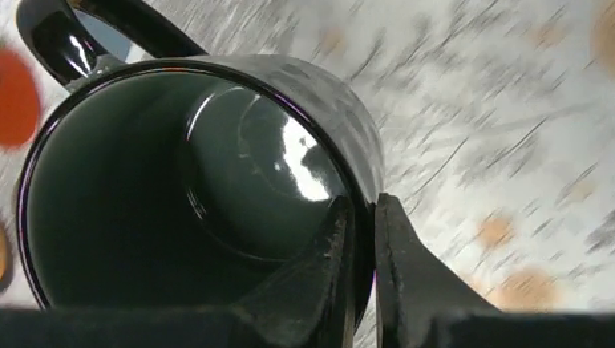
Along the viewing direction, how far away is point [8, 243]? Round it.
0.47 m
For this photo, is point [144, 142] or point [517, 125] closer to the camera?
point [144, 142]
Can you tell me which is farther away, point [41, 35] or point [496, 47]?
point [496, 47]
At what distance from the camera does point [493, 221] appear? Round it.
0.29 m
